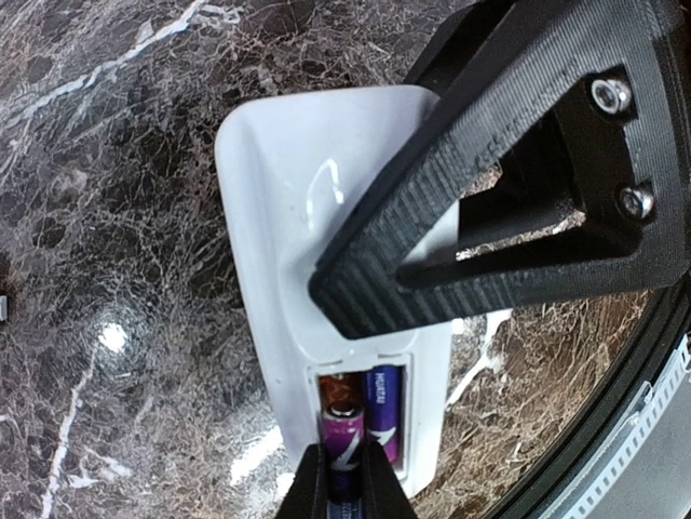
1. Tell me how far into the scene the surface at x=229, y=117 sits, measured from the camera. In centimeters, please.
6.6 cm
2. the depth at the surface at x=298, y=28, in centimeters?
15.2 cm
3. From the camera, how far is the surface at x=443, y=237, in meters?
0.071 m
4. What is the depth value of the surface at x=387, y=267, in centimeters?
6.3 cm
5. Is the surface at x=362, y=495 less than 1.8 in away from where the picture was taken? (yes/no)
No
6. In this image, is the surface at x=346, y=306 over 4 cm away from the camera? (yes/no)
Yes
